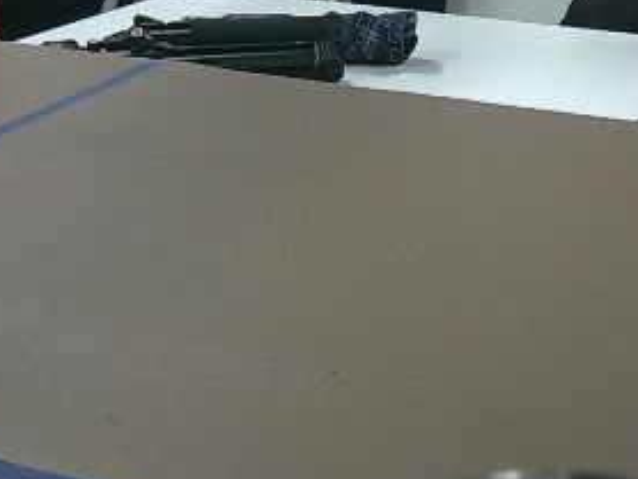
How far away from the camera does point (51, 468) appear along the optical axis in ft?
1.04

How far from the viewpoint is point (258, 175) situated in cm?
53.1

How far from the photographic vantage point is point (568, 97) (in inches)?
39.55

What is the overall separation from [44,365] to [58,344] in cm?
1.4

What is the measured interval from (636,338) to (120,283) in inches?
7.78

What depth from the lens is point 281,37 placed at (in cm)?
101.4

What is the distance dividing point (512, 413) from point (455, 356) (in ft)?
0.13

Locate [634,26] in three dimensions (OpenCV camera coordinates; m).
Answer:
(0.400, -0.272, 1.316)

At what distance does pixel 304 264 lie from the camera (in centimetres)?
43.6

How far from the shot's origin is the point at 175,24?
3.242 ft

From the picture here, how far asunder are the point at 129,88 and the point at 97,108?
1.72 inches

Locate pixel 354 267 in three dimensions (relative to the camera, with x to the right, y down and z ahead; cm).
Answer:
(1.5, 1.1, 43.5)

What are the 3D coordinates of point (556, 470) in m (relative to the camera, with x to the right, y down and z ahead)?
(0.069, 0.067, 0.306)

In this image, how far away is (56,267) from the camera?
0.44 meters

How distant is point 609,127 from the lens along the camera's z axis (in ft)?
1.96

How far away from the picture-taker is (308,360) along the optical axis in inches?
14.48

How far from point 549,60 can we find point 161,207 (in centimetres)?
73.6
